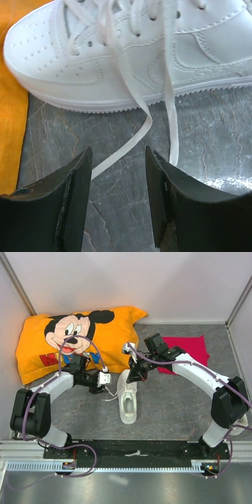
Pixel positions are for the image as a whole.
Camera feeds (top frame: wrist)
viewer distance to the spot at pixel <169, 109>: 19.8 centimetres
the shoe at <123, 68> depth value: 15.3 centimetres
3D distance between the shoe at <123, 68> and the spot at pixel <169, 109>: 6.8 centimetres
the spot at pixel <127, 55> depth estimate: 14.3 centimetres
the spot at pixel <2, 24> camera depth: 18.6 centimetres
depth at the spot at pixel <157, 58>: 13.7 centimetres
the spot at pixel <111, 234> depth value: 20.7 centimetres
